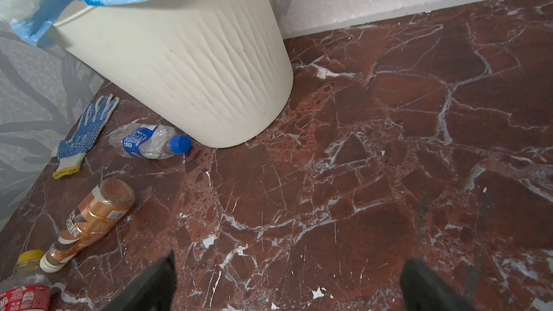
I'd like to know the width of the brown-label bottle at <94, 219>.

Roughly 5.4 centimetres.

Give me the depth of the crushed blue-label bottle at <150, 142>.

The camera is 42.5 centimetres from the crushed blue-label bottle at <150, 142>.

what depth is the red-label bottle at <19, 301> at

Looks like 33.2 centimetres.

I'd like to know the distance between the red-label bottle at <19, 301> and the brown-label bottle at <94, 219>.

~13.7 centimetres

